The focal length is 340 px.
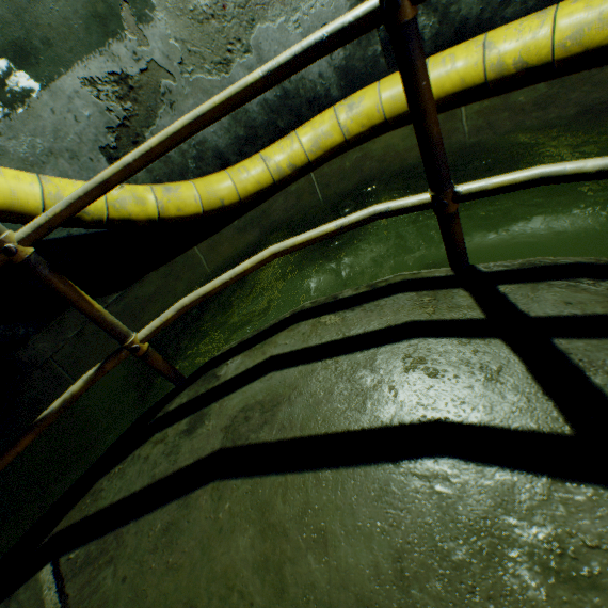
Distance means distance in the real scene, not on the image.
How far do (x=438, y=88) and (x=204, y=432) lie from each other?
356 centimetres

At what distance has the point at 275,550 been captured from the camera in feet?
2.53

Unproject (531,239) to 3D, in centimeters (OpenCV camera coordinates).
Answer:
(155, -44, 236)

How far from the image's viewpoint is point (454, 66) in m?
3.09

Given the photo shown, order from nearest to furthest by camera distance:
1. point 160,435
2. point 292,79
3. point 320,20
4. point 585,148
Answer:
point 160,435 < point 585,148 < point 320,20 < point 292,79

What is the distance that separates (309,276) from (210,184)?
1566 millimetres

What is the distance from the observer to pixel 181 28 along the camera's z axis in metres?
3.38

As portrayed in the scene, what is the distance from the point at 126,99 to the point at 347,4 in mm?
2344

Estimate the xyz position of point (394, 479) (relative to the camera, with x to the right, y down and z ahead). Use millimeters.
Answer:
(203, 398, 762)

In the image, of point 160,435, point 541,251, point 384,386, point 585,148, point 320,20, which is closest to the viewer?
point 384,386

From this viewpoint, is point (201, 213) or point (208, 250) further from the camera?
point (208, 250)

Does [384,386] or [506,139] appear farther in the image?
[506,139]

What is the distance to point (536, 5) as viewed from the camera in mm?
2910

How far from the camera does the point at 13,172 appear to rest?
2702mm

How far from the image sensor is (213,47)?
3.51 m

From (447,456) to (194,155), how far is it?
164 inches

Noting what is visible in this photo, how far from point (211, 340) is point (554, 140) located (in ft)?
11.0

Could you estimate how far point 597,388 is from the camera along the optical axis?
2.31 feet

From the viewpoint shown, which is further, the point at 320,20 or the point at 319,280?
the point at 320,20

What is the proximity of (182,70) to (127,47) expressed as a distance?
0.51m

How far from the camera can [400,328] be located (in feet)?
3.47

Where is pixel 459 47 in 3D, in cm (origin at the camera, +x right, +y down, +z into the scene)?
(137, -227, 311)

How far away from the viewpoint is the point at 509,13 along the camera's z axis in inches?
119
